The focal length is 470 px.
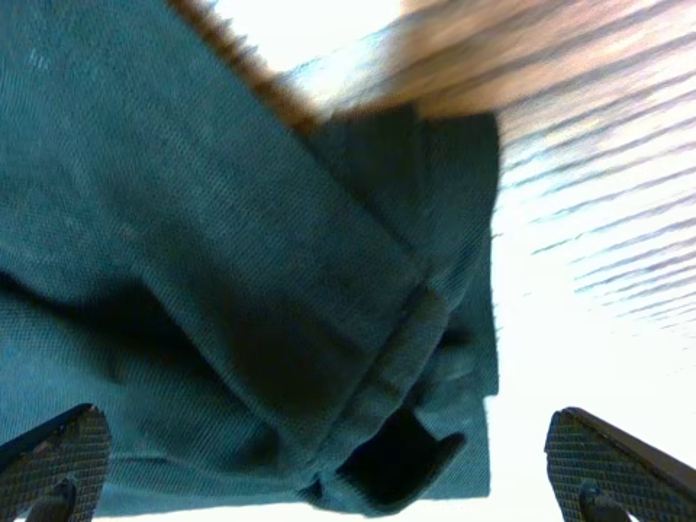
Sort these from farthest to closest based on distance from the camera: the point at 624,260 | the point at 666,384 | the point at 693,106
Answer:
the point at 666,384 → the point at 624,260 → the point at 693,106

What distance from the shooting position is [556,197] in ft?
0.392

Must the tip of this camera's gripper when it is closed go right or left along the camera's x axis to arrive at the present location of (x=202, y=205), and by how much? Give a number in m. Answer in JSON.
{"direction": "left", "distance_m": 0.033}

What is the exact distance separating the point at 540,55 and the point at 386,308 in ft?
0.229

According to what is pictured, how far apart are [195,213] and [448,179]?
65 millimetres

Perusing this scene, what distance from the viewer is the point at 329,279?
0.127 m

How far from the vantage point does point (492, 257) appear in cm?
13.1

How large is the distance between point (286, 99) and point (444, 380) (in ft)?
0.311

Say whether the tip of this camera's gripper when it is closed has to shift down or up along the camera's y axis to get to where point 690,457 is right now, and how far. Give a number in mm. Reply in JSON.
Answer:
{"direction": "down", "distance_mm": 35}

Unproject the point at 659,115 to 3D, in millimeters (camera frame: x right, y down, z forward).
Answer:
(69, -32, 107)

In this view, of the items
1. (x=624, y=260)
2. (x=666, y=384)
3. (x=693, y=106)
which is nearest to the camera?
(x=693, y=106)

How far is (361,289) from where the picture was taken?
12.8cm

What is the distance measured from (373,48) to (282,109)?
2.5cm

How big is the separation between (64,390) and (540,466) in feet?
0.557

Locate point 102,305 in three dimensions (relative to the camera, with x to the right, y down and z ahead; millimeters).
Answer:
(-73, 13, 136)

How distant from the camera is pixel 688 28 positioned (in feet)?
0.319

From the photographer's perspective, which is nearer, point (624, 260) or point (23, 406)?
point (624, 260)

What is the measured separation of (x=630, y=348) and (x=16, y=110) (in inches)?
7.07

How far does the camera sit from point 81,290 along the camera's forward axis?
13.4cm

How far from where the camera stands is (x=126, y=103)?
108 mm

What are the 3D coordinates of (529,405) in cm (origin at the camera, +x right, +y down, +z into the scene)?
(6.1, 4.9, 16.1)

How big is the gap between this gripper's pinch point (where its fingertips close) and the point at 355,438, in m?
0.048

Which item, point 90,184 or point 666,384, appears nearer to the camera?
point 90,184

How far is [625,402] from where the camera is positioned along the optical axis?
15.7 centimetres

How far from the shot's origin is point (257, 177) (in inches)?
4.59

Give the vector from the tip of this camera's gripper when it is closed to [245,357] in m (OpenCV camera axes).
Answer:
(-0.025, -0.007, 0.038)
